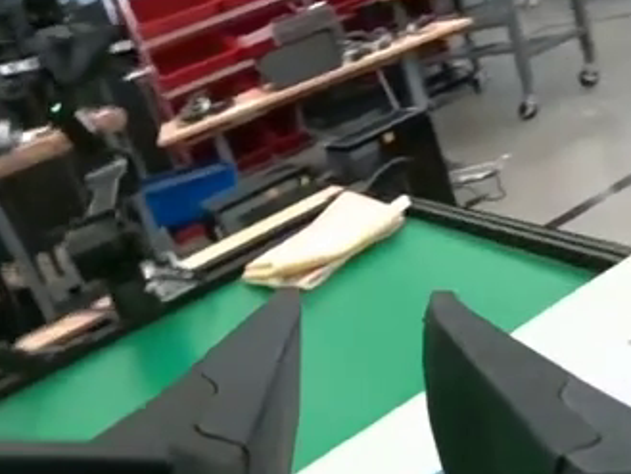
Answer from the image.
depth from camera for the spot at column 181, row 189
Approximately 311 centimetres.
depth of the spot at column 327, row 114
Approximately 385 centimetres.
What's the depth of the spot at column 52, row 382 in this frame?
Approximately 75 centimetres.
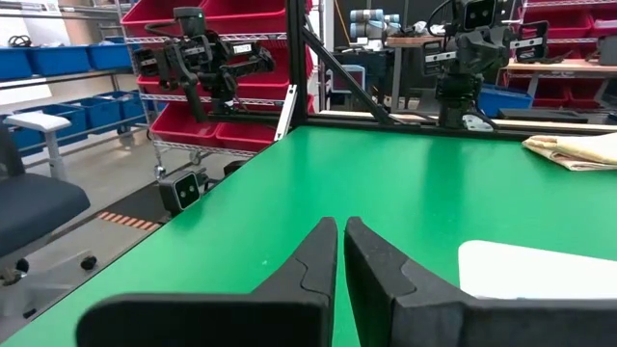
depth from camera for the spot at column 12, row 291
Approximately 147 centimetres.
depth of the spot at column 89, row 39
Approximately 295 centimetres.
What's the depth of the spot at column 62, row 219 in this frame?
Approximately 109 centimetres.
